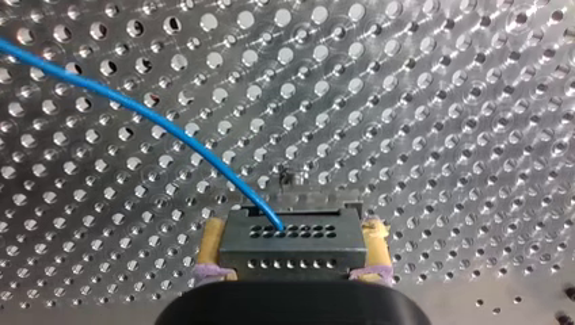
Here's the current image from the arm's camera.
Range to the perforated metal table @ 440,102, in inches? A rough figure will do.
10 inches

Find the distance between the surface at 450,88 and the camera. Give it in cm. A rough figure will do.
26 centimetres

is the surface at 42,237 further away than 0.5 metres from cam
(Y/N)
N

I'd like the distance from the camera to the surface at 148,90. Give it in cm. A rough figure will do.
25 centimetres

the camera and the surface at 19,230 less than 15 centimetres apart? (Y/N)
N

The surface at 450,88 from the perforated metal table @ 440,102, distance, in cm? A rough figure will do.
1 centimetre

